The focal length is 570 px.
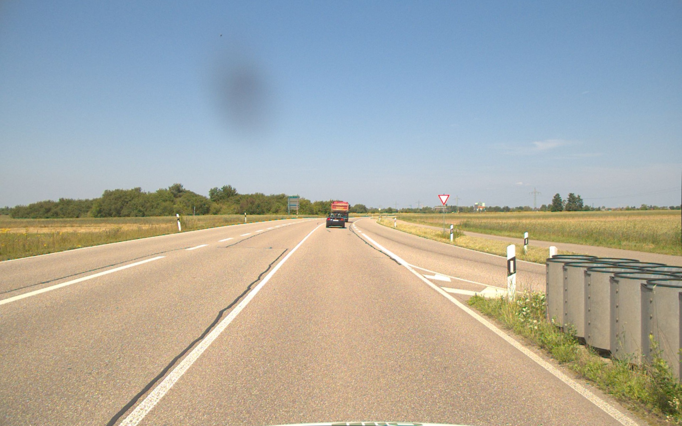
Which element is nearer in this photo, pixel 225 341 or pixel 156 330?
pixel 225 341

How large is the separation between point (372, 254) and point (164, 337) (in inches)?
552

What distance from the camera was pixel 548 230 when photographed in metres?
39.6

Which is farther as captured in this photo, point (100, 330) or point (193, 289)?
point (193, 289)

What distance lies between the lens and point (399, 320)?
816 centimetres

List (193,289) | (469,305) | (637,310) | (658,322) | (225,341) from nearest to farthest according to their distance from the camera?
(658,322) → (637,310) → (225,341) → (469,305) → (193,289)

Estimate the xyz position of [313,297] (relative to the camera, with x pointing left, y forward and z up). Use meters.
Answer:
(0.59, 10.14, -1.48)

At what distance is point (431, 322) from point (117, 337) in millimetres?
4094

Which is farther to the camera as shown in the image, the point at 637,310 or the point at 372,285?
the point at 372,285

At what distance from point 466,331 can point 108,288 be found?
7047mm

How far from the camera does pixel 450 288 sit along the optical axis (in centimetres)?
1172

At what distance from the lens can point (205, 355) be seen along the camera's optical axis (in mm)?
6109

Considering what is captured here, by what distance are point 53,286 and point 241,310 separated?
4.82 metres

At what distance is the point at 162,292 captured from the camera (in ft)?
34.2

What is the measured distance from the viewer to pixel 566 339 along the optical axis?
641cm

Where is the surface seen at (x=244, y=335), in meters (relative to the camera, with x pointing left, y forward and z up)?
(1.25, 7.01, -1.47)

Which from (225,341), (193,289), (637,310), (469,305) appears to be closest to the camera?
(637,310)

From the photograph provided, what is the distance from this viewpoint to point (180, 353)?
20.1 ft

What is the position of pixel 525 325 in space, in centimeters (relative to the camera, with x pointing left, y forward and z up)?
(-233, 745, -143)

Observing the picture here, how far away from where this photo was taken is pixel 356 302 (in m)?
9.64

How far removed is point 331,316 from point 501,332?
2.41 m

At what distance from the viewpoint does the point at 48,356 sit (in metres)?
5.97

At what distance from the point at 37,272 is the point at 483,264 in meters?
12.5
